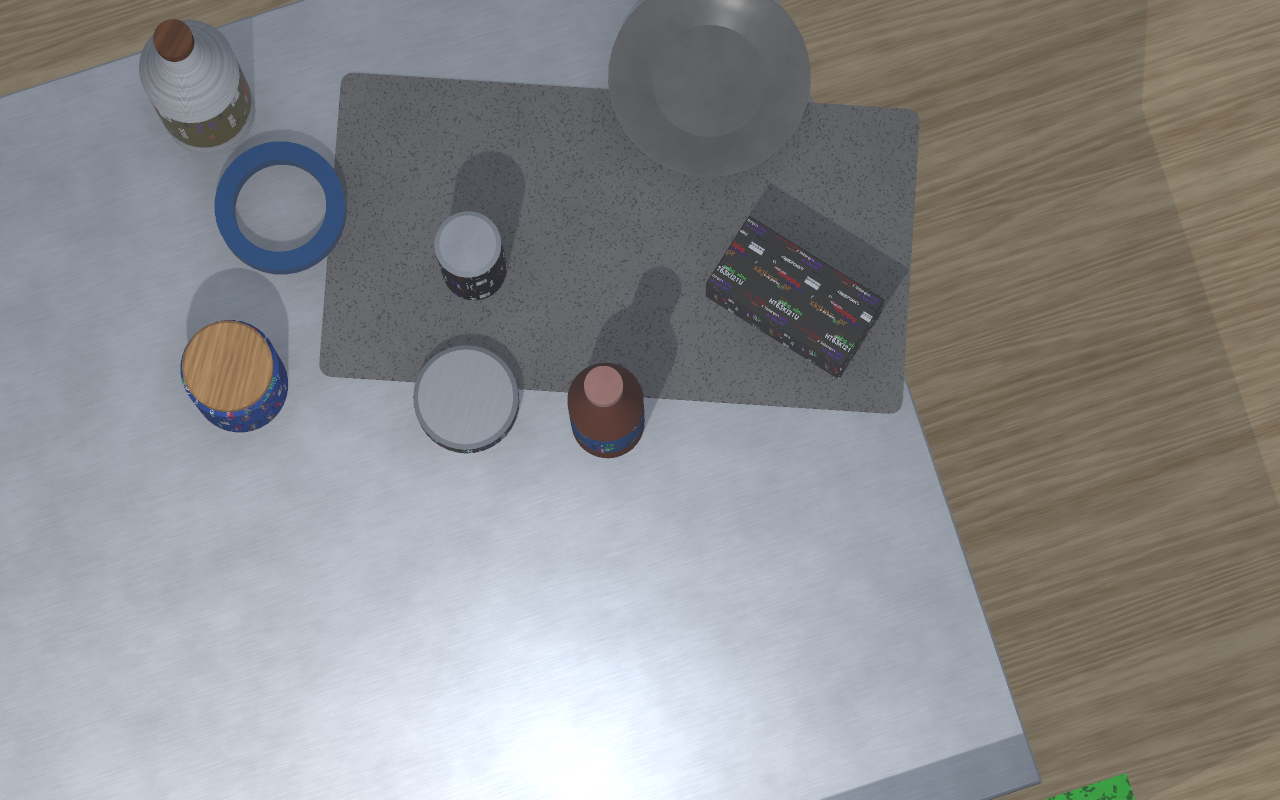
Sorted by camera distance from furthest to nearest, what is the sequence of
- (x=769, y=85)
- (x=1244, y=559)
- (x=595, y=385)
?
(x=1244, y=559)
(x=769, y=85)
(x=595, y=385)

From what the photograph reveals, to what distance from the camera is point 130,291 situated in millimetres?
4171

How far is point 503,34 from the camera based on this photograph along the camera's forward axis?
4195 millimetres

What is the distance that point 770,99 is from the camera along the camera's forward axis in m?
4.177

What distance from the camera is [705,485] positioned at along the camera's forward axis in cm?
414.7

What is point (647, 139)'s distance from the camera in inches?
163.92

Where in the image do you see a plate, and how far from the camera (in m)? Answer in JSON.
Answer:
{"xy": [709, 82], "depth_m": 4.182}

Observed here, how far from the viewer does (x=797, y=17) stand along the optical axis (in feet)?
16.769

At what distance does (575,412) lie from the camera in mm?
4002

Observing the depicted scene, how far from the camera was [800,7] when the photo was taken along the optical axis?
5112 mm

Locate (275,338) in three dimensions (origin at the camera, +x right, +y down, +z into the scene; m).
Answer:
(-0.297, -0.050, 4.165)

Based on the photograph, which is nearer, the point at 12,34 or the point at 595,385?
the point at 595,385

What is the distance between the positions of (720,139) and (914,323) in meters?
0.930

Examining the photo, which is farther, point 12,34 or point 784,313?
point 12,34

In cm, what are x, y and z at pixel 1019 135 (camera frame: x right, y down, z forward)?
(37.9, -26.4, 509.4)

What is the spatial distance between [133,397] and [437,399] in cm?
25.3

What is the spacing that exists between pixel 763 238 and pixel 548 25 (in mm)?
270

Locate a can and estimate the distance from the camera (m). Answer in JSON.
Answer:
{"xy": [470, 255], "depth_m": 4.034}

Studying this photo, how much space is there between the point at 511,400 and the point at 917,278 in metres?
1.037
